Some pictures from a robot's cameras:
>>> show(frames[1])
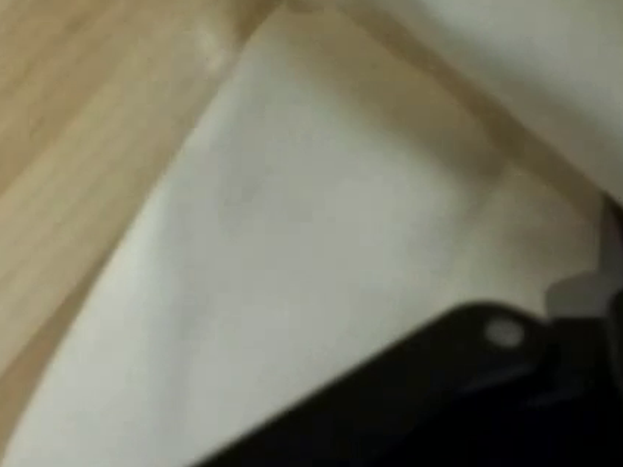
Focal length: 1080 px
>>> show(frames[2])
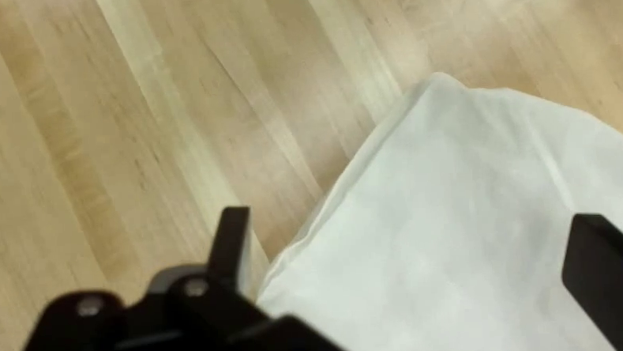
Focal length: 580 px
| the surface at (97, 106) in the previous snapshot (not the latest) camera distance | 267 mm |
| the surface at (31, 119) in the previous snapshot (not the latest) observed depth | 267 mm |
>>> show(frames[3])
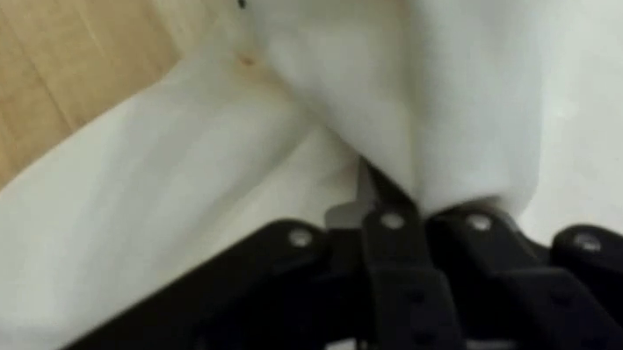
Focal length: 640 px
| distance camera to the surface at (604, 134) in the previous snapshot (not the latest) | 339 mm |
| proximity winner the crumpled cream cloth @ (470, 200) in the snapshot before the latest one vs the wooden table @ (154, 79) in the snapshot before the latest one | the crumpled cream cloth |
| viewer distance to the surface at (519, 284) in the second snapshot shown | 344 mm |
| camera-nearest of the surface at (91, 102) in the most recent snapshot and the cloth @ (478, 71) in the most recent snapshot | the cloth @ (478, 71) in the most recent snapshot |
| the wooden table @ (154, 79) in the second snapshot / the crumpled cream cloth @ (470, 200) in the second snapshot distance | 230 mm |
